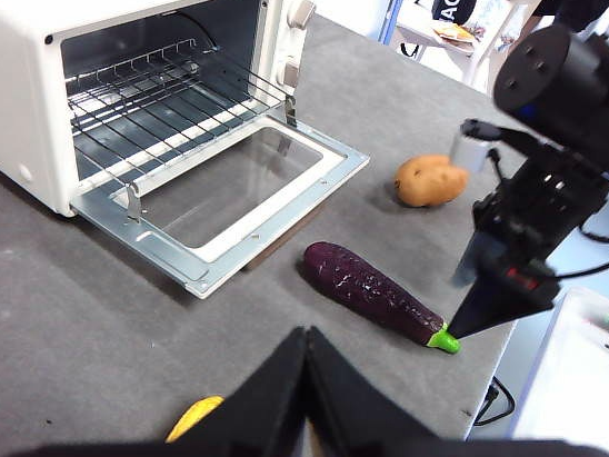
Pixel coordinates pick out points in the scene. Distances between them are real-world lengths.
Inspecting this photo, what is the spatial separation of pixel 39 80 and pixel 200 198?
21.4cm

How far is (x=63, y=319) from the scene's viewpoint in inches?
16.54

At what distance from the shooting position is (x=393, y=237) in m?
0.578

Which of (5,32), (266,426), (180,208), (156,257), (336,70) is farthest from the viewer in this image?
(336,70)

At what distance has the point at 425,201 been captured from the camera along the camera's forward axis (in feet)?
1.985

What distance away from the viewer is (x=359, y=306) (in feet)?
1.552

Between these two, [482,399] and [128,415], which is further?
[482,399]

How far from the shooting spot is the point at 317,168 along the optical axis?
56.7 cm

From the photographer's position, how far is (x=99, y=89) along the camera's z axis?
60.9cm

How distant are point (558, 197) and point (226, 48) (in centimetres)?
43.6

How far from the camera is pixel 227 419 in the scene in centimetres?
8.4

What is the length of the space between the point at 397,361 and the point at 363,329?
0.042 m

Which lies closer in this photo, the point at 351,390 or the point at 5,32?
the point at 351,390

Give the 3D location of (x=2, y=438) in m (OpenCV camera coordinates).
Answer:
(-0.207, 0.145, 0.344)

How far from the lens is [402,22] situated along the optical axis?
1944 millimetres

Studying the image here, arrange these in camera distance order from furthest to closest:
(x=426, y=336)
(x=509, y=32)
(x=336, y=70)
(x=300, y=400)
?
1. (x=509, y=32)
2. (x=336, y=70)
3. (x=426, y=336)
4. (x=300, y=400)

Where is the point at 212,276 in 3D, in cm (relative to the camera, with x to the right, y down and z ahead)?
(-7.7, 4.0, 42.1)

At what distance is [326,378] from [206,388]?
1.072 feet

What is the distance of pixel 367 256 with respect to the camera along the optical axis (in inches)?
21.52

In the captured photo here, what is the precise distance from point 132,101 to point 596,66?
494 millimetres

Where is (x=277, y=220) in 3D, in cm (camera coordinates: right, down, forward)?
(-2.6, -0.8, 48.8)

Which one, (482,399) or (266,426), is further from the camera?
(482,399)

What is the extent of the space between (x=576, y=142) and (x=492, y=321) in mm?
156
